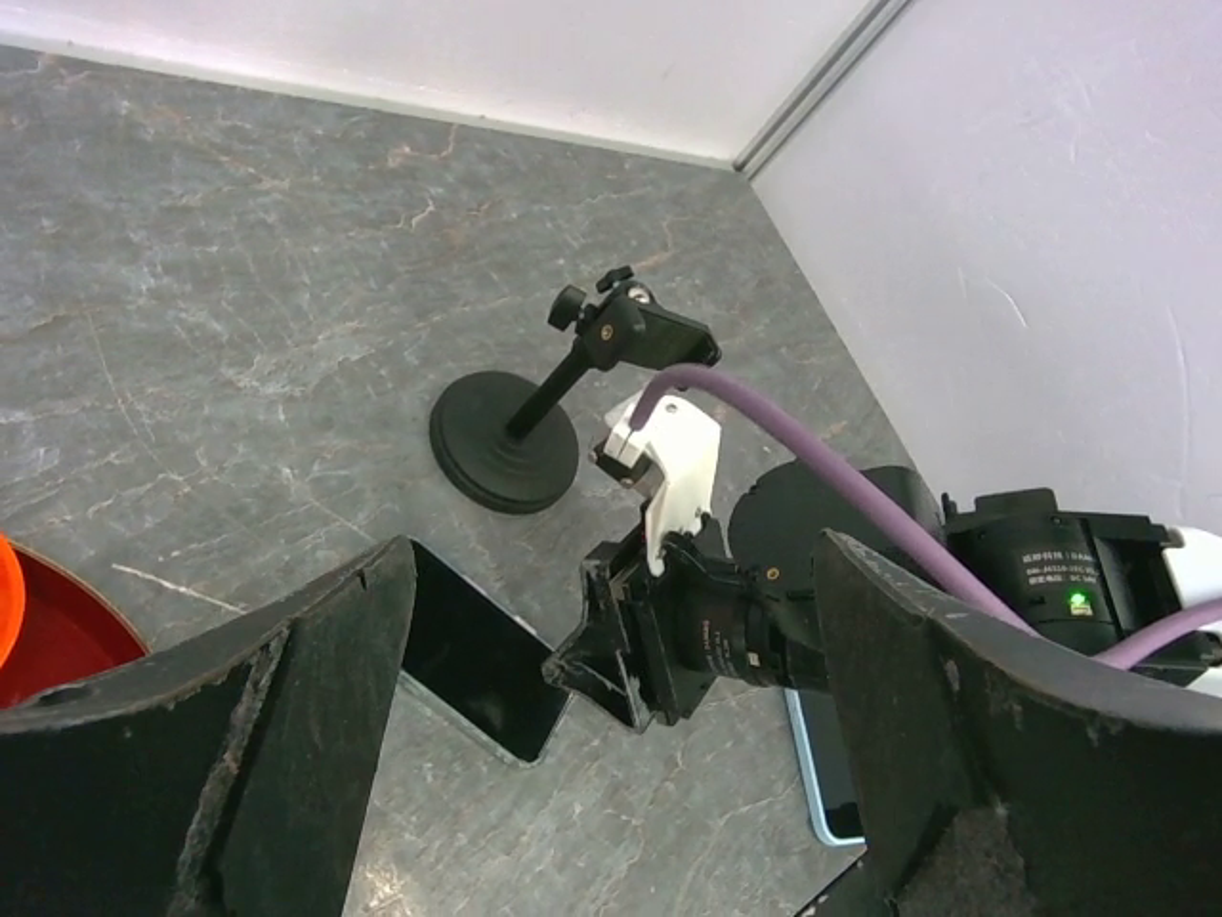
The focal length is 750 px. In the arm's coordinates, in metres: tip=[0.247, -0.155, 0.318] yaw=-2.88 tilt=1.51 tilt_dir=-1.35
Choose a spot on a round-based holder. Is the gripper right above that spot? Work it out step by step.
Round-based holder: pixel (516, 476)
Spot straight below the gripper: (299, 813)
Gap right in the image: about 0.090 m
Gap up in the image: about 0.219 m
Image right, in the arm's axes = (cos(yaw), sin(yaw)) = (cos(-2.88), sin(-2.88)) = (-0.966, -0.259)
Image up, in the arm's axes = (-sin(yaw), cos(yaw)) = (0.259, -0.966)
Move = gap right * image right + gap up * image up = 0.090 * (-0.966, -0.259) + 0.219 * (0.259, -0.966) = (-0.030, -0.235) m
Target = tip + move = (0.247, -0.155) + (-0.030, -0.235) = (0.217, -0.390) m
Length of the move = sqrt((-0.030)^2 + (-0.235)^2) = 0.237 m
Lined up (within 0.02 m)? 0.237 >= 0.02, so no
